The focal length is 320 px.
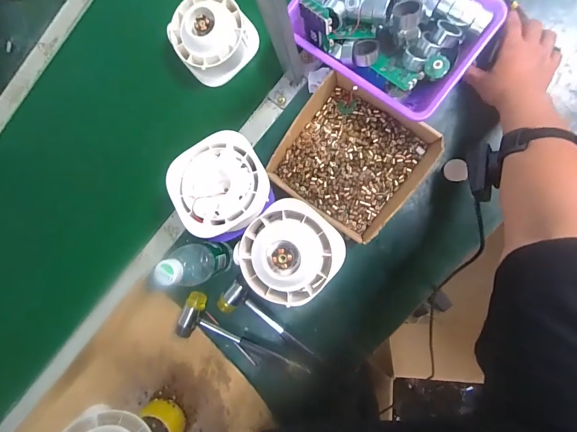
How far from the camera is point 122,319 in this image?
0.634 m

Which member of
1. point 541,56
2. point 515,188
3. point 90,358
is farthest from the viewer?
point 90,358

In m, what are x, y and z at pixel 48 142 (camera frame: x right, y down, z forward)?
(-0.585, -0.180, 0.783)

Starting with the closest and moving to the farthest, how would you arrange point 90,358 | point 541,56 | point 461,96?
point 541,56 → point 461,96 → point 90,358

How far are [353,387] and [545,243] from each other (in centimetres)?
36.8

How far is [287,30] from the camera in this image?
0.405m

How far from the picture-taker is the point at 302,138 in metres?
0.542

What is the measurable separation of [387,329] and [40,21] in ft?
2.990

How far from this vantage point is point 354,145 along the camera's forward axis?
51.9 cm

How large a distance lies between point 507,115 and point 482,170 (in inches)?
4.57

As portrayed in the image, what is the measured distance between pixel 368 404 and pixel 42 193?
3.063 feet

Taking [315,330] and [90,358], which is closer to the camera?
[315,330]

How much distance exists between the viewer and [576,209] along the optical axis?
10.71 inches

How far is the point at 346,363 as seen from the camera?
53.3 cm

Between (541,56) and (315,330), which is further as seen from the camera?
(315,330)

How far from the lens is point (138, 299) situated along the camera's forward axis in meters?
0.629

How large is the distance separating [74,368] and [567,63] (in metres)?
1.043

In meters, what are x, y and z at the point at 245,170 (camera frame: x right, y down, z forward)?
(-0.061, -0.065, 0.463)

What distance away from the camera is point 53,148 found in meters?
0.811

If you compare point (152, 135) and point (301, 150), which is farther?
point (152, 135)

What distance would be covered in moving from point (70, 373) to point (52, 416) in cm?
8.8

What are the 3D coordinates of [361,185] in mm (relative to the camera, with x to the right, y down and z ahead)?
(119, -50, 524)

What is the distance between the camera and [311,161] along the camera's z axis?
0.531m
